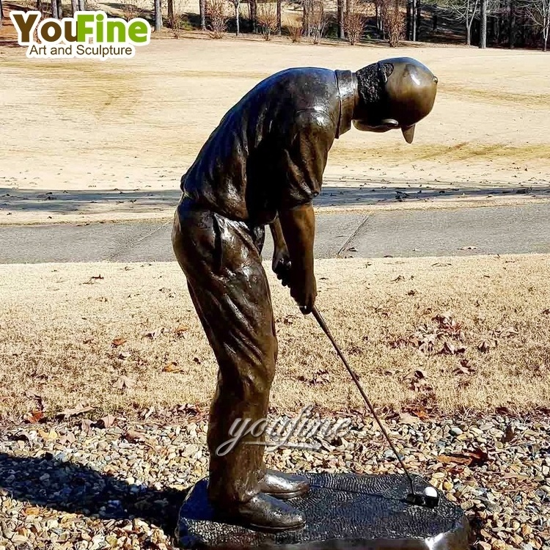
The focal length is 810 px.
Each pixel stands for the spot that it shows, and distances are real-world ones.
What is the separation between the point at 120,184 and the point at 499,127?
13.6 metres

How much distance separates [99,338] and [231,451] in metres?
3.78

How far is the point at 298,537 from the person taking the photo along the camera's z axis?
380 cm

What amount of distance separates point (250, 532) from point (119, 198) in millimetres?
13869

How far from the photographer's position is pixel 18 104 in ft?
104

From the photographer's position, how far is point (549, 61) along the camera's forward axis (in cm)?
3922

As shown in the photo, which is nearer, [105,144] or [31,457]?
[31,457]

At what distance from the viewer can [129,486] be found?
15.1 ft

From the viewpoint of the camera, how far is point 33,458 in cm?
500

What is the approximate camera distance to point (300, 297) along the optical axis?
11.6ft

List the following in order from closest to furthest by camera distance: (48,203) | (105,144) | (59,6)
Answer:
(48,203)
(105,144)
(59,6)

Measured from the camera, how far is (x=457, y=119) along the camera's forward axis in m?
28.1

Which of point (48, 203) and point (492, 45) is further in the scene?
point (492, 45)

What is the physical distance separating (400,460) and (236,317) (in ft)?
3.97

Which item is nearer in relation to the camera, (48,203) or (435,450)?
(435,450)

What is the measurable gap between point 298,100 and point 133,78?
3499 cm

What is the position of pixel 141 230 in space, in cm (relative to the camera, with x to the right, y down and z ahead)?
(-205, -68, 1243)

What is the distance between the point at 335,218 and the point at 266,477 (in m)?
8.96

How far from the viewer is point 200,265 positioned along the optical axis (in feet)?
11.5

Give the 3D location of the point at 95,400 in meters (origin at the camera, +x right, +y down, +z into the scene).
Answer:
(-1.31, 0.91, 5.95)

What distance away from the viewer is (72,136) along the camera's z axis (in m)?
27.0

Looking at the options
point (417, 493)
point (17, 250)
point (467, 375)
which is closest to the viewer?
point (417, 493)

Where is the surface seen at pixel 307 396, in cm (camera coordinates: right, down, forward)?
(24, 89, 599)
